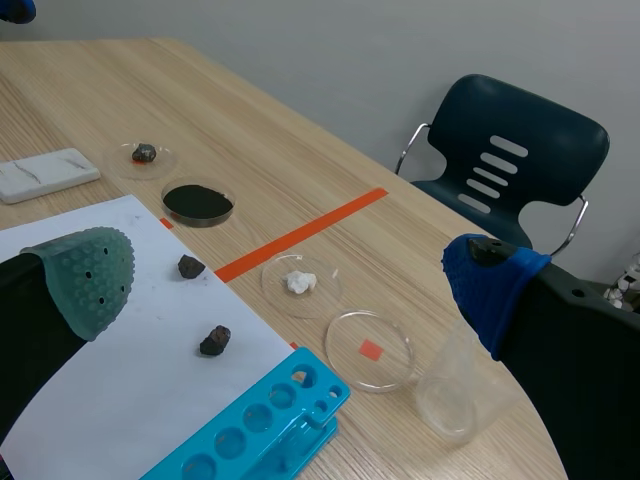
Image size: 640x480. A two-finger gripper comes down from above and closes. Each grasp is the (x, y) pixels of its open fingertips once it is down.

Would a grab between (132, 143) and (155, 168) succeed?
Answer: Yes

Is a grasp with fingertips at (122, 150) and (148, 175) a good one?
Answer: No

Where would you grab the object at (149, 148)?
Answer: [[127, 149], [163, 160]]

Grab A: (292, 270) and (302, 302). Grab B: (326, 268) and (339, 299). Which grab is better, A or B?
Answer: A

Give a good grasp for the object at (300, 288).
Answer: [[276, 278], [322, 292]]

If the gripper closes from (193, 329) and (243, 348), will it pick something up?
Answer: Yes

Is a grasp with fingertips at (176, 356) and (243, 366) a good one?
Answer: No

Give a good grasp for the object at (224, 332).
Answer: [[202, 331], [232, 359]]

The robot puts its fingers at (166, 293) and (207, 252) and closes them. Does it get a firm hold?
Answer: Yes

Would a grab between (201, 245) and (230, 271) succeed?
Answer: No

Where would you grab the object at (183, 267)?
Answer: [[172, 264], [208, 278]]

